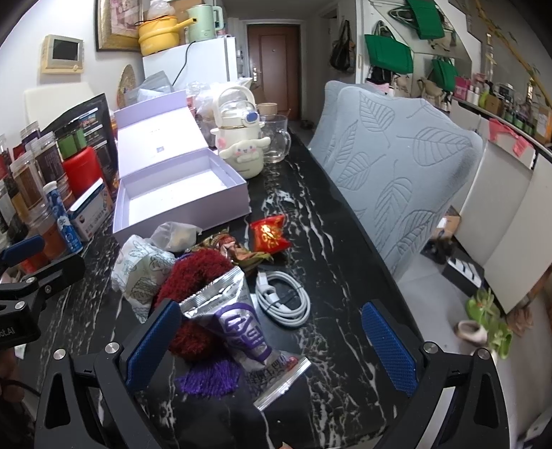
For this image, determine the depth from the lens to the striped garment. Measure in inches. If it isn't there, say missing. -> missing
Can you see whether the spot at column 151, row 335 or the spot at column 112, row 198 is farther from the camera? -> the spot at column 112, row 198
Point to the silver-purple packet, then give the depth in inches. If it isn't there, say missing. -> column 240, row 327, 6.2 inches
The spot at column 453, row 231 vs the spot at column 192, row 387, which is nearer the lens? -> the spot at column 192, row 387
